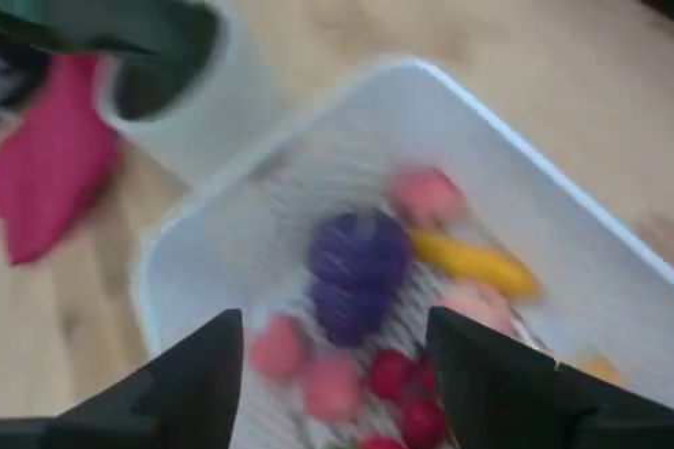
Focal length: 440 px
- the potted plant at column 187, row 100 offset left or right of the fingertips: Left by 6.8 cm.
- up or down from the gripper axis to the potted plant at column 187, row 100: Up.
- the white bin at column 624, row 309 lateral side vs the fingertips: Right.
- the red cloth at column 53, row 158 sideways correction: Left by 20.7 cm.
